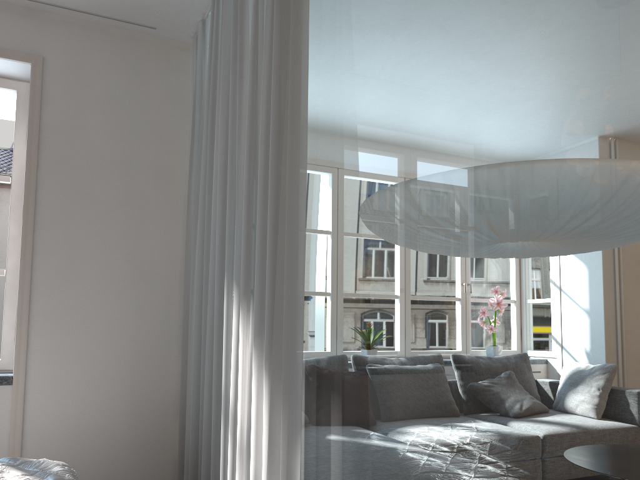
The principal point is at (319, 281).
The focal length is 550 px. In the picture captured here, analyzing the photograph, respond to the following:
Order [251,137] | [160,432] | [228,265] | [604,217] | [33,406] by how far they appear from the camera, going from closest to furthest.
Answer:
[604,217] → [251,137] → [228,265] → [33,406] → [160,432]

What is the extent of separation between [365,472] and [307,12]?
4.56 feet

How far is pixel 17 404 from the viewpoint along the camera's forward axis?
2.85 m

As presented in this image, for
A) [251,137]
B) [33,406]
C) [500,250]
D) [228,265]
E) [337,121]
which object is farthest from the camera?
[33,406]

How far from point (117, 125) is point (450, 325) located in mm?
2678

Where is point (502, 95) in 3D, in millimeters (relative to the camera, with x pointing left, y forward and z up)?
(-337, 1022, 343)

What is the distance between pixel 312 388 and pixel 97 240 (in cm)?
190

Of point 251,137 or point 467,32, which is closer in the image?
point 467,32

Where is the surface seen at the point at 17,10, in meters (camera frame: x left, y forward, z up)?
(1.64, 2.99, 1.47)

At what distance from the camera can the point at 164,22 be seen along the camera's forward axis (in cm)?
312

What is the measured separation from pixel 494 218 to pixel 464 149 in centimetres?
18

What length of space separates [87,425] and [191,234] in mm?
1177

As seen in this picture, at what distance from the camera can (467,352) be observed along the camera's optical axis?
3.53 feet

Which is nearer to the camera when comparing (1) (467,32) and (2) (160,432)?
(1) (467,32)

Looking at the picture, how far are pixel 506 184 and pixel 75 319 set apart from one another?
2.63m

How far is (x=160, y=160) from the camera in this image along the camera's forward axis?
326cm

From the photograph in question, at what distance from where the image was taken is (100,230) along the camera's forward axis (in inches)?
122

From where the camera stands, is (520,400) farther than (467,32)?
No

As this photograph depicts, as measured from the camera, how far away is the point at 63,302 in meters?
2.98

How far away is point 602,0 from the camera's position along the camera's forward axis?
2.74 ft

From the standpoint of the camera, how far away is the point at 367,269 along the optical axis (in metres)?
1.45

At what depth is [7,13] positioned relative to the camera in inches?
117

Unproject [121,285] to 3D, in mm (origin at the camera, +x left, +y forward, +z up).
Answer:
(1118, 3114, -21)
